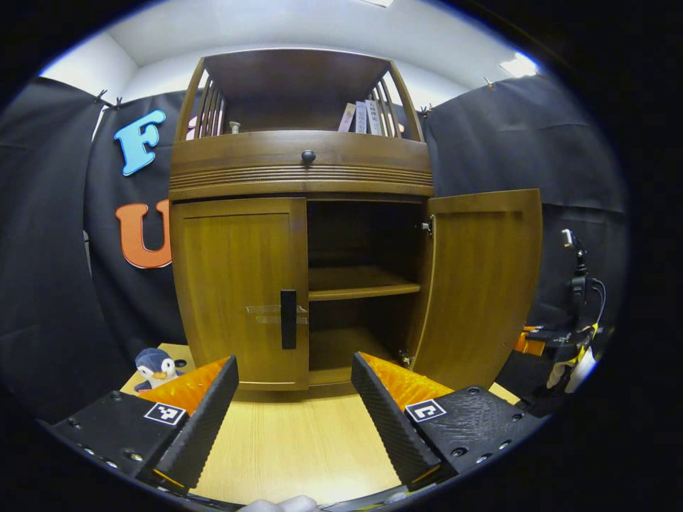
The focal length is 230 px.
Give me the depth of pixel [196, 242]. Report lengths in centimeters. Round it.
approx. 36 centimeters
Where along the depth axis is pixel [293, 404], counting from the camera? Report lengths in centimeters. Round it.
approx. 48 centimeters
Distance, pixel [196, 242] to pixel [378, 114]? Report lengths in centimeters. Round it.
approx. 70 centimeters
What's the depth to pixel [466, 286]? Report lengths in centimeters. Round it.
approx. 38 centimeters
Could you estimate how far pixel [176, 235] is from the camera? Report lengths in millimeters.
approx. 346 millimeters
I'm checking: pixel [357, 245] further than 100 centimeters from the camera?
no
